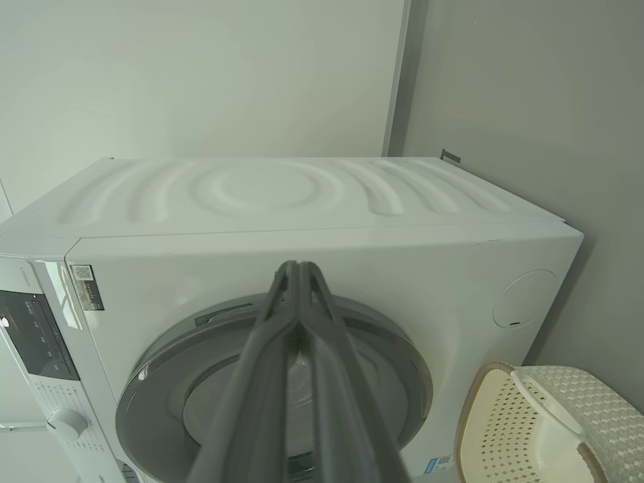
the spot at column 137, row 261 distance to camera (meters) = 0.337
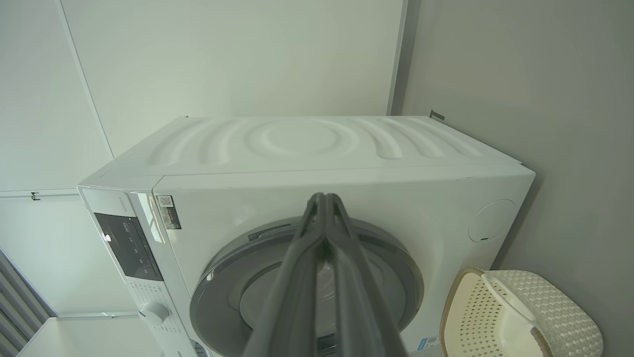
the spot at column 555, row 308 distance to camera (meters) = 0.387
